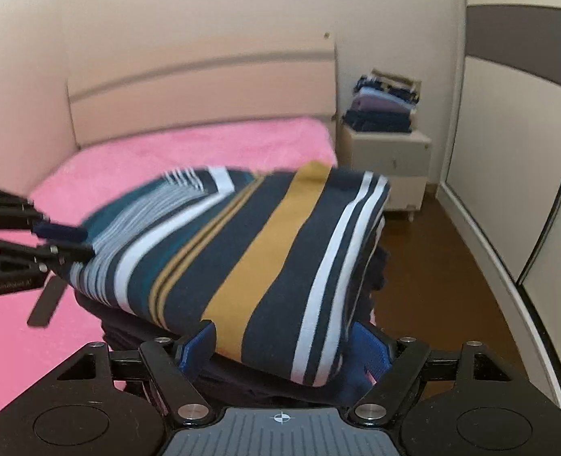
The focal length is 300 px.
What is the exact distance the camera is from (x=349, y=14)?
115.1 cm

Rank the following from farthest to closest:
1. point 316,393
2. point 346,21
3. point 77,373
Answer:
point 346,21 > point 316,393 > point 77,373

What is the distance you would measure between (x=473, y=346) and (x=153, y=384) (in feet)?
0.311

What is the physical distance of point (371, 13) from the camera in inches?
44.66

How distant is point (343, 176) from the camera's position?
0.835 ft

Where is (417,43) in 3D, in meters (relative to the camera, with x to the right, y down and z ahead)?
(0.691, -0.947, 1.201)

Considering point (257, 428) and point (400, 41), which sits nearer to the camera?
point (257, 428)

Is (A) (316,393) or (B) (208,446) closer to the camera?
(B) (208,446)

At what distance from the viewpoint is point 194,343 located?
0.098 meters

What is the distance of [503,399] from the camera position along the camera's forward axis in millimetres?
47

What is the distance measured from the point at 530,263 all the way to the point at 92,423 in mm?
1413

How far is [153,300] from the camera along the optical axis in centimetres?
19.9

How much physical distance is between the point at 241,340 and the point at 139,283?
9.5cm

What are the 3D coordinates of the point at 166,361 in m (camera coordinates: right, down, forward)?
(-0.033, 0.038, 0.076)

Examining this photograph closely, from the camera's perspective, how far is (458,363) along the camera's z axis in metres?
0.070

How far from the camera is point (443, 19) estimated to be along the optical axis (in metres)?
1.101

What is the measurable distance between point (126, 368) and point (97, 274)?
0.186 metres

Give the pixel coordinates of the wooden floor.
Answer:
(444,276)
